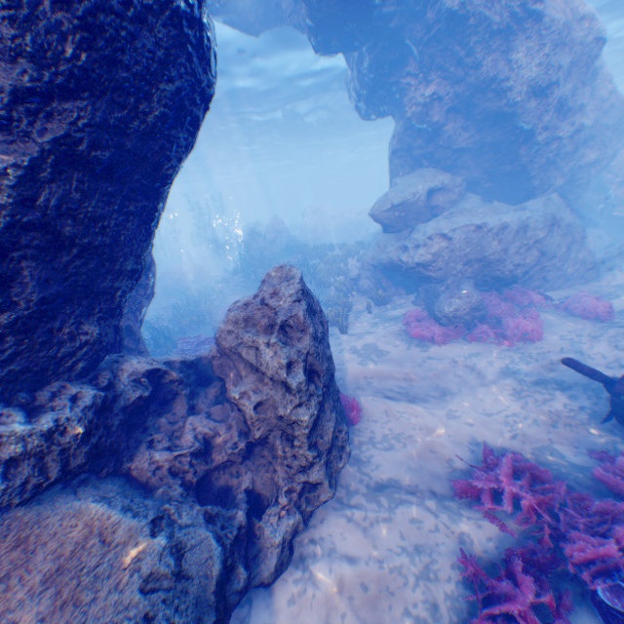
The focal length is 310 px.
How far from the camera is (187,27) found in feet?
11.7

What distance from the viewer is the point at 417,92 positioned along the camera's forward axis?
38.4 feet

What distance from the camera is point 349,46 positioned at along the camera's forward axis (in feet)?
37.0

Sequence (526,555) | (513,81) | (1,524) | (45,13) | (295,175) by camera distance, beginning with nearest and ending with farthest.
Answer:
(45,13) < (1,524) < (526,555) < (513,81) < (295,175)

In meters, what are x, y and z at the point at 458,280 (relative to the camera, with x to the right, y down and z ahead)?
(5.39, -1.16, 11.46)

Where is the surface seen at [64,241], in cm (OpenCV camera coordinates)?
(-294, -84, 371)

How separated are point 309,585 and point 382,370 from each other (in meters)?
5.61

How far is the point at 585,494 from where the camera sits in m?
5.09

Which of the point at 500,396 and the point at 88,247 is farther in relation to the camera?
the point at 500,396

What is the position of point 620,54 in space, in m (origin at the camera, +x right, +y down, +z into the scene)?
(24.22, -20.24, 24.48)

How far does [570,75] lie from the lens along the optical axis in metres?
10.5

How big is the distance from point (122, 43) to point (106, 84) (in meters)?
0.43

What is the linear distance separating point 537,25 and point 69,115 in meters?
12.9

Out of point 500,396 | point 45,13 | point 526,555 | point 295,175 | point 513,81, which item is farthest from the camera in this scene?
point 295,175

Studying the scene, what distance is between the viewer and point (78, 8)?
2873mm

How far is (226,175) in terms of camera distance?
54125mm

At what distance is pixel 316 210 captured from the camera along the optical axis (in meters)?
36.6

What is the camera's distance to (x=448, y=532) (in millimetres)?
5090

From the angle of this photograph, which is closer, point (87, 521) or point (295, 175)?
point (87, 521)

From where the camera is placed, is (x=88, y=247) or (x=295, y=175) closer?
(x=88, y=247)

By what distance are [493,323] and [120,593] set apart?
11246 millimetres

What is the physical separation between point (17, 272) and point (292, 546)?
521 cm

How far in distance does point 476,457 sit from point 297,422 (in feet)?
13.6
